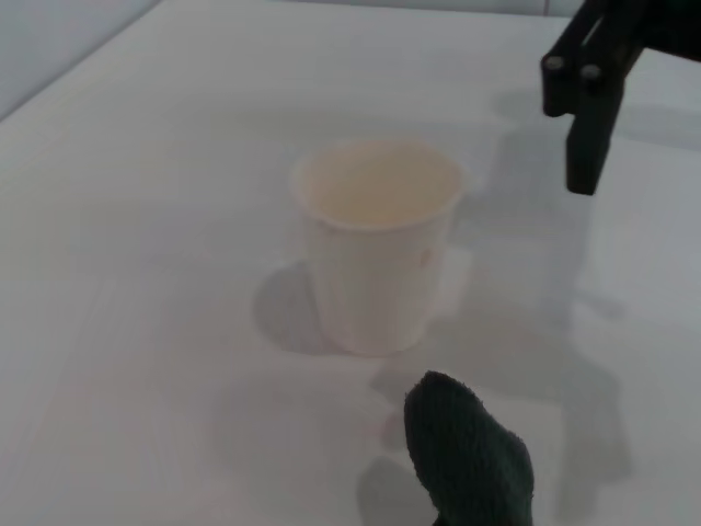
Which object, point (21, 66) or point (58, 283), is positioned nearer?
point (58, 283)

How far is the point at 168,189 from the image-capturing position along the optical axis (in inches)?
16.10

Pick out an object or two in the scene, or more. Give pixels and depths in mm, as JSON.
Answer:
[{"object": "whitish cup", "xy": [378, 247], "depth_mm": 250}]

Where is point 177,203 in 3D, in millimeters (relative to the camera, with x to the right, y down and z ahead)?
(-98, -37, 397)

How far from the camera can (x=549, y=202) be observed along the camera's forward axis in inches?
15.75

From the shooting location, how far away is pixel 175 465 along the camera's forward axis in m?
0.259

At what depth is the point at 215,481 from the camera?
0.254 m

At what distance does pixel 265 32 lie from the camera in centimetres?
60.9

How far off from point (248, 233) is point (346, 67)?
0.769 feet

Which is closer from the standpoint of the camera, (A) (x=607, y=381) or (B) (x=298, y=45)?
(A) (x=607, y=381)

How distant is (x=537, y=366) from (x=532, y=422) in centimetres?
3.2

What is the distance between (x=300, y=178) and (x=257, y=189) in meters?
0.145

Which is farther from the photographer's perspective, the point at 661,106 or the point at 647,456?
the point at 661,106

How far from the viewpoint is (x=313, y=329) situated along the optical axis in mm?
316

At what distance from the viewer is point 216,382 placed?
0.954ft

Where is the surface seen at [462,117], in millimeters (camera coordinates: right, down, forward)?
(86, -107, 484)

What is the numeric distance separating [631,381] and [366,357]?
115mm

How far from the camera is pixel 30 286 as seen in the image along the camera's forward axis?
1.112ft
